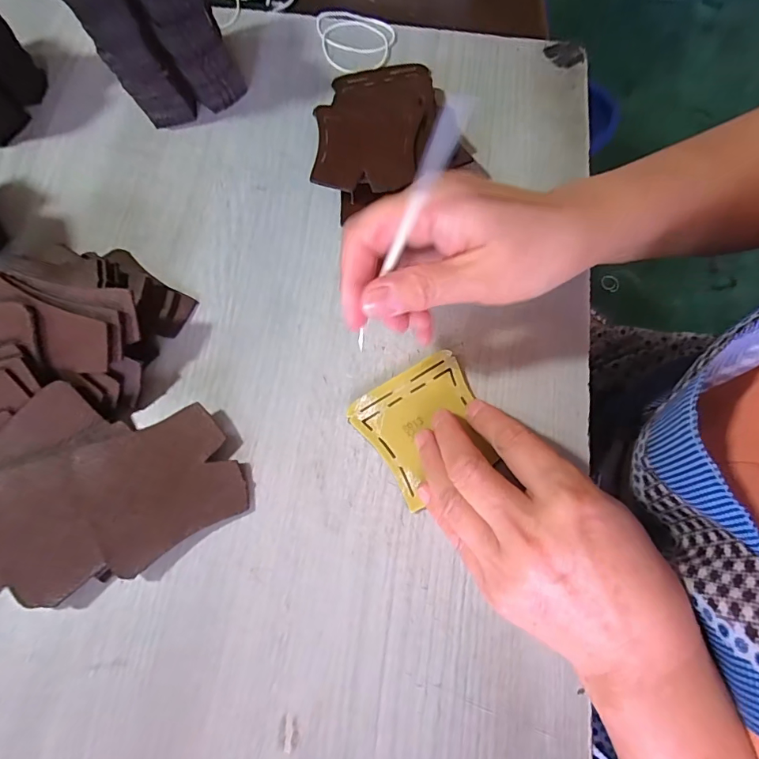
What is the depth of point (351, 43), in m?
0.361
